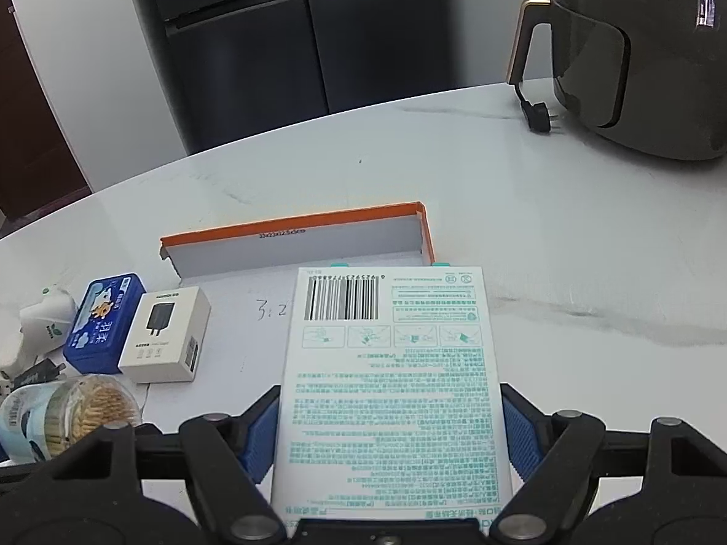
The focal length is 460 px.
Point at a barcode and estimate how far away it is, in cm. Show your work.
Pixel: (332, 295)
Endpoints: (306, 298), (378, 298)
Size in the image = 378 − 306 = 72 px
Physical size ≈ 2.3 cm
Distance = focal length × physical size ÷ size in the image = 460 × 2.3 ÷ 72 = 14.7 cm
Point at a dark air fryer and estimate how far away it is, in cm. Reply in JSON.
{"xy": [656, 13], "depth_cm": 33.5}
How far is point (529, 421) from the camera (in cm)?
10.3
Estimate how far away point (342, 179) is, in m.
0.481
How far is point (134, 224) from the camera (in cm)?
48.0
